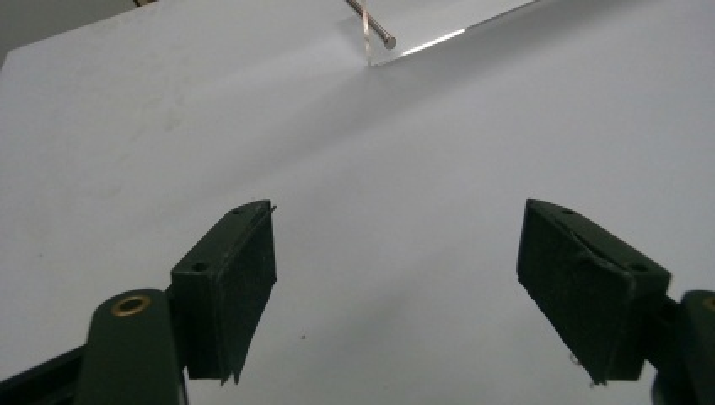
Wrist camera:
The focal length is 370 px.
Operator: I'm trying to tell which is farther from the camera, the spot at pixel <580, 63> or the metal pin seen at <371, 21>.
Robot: the metal pin seen at <371, 21>
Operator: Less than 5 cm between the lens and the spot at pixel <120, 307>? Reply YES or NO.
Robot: NO
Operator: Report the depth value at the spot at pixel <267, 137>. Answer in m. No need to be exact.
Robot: 0.21 m
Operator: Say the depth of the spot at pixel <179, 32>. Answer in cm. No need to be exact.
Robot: 30 cm
